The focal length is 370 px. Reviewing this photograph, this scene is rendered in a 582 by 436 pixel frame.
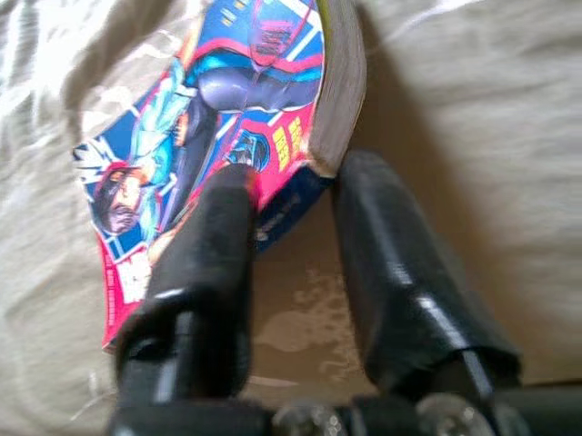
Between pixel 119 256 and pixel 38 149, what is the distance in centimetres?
14.0

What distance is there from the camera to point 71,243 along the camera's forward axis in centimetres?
27.9

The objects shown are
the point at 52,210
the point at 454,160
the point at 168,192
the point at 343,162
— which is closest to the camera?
the point at 343,162

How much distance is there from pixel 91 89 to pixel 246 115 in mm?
187

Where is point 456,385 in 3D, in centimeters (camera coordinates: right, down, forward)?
(3.1, 3.1, 6.5)

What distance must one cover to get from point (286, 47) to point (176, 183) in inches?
3.90

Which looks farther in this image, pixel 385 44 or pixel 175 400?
pixel 385 44

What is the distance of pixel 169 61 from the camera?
23.2 cm

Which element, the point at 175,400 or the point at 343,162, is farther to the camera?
the point at 343,162

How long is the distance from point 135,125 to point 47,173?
108 millimetres

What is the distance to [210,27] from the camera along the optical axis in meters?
0.190

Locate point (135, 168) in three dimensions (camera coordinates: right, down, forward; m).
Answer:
(-0.099, -0.031, 0.239)

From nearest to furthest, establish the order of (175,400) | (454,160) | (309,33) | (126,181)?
1. (175,400)
2. (309,33)
3. (454,160)
4. (126,181)

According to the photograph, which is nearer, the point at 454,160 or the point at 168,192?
the point at 454,160

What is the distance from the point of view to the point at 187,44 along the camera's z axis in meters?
0.215

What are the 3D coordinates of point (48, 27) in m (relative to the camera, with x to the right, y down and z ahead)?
(-0.199, -0.160, 0.306)

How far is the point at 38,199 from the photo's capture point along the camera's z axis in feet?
0.987

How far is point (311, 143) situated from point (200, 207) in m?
0.030

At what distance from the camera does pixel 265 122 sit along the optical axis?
0.449ft

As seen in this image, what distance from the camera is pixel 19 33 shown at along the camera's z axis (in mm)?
327

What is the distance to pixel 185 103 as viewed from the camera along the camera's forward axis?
8.01 inches

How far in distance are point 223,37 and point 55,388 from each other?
0.290 metres

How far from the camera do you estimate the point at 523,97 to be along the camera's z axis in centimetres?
13.3
